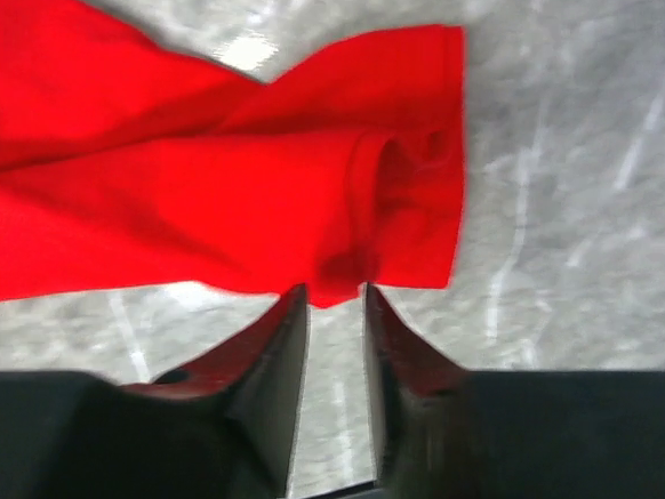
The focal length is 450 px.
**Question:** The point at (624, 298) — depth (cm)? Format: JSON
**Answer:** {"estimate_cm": 22.9}

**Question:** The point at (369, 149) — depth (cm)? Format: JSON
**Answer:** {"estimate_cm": 18.5}

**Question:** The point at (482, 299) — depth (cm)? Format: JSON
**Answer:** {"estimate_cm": 24.0}

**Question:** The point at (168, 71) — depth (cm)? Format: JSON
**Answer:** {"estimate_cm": 20.2}

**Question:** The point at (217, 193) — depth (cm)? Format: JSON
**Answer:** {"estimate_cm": 21.0}

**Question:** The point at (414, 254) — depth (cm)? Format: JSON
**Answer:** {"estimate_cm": 22.0}

